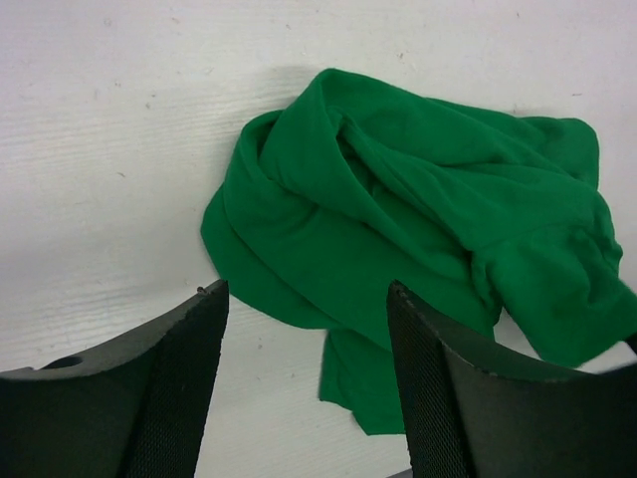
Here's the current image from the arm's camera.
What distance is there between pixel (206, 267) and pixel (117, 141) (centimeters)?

Somewhere around 8.5 cm.

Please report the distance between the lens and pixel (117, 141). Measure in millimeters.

Close to 210 mm.

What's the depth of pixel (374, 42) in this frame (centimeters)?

Looks like 24.8 cm.

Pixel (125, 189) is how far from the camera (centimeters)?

It's about 21.4 cm away.

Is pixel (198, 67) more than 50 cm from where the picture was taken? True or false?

false

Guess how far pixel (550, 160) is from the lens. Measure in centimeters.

About 25.7 cm.

